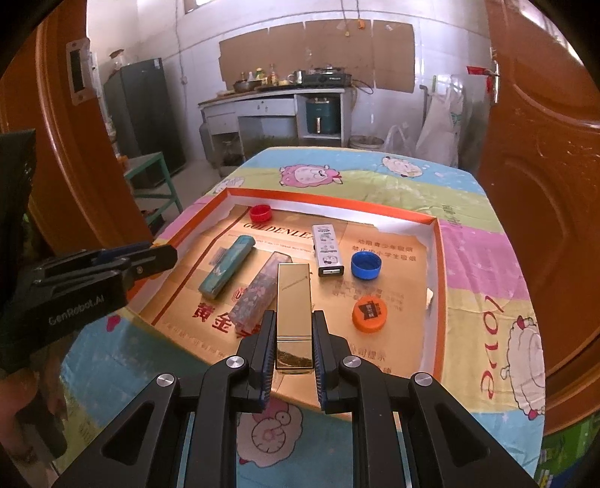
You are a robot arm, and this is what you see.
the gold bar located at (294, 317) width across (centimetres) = 1.7
